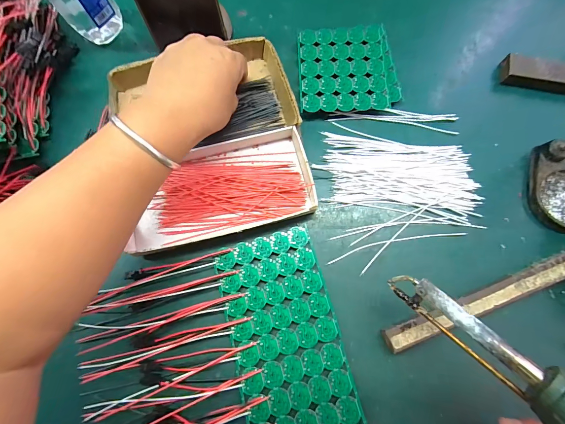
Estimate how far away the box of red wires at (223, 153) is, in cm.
28.6
